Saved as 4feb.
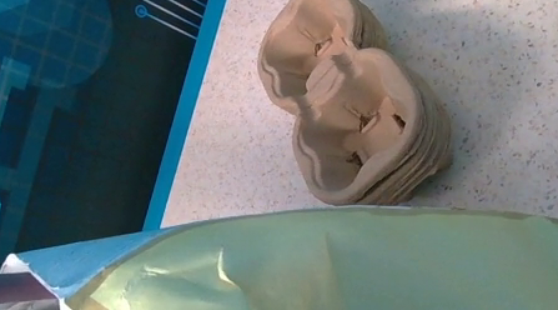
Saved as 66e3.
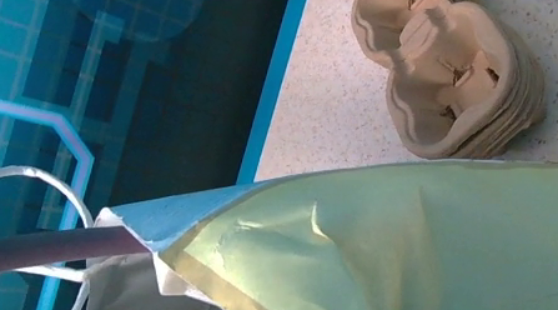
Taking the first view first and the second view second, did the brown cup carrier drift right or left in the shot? right
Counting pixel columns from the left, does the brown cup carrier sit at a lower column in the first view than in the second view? yes
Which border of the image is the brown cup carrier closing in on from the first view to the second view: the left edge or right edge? right edge
